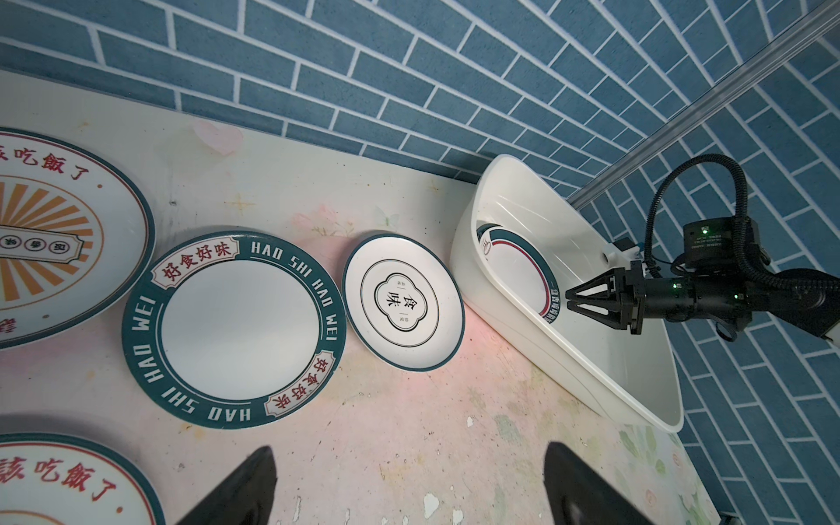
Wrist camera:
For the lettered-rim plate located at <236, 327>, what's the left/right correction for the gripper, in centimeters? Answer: left by 16.4 cm
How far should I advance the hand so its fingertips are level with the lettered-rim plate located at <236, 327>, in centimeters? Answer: 16.7 cm
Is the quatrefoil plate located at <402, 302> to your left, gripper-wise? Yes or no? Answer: yes
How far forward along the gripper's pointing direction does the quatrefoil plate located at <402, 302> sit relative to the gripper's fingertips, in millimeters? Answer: 269 mm
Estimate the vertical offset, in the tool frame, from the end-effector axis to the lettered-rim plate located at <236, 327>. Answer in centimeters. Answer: down by 7.4 cm
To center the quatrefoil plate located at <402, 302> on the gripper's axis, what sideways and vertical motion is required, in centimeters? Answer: left by 1.0 cm, down by 11.0 cm
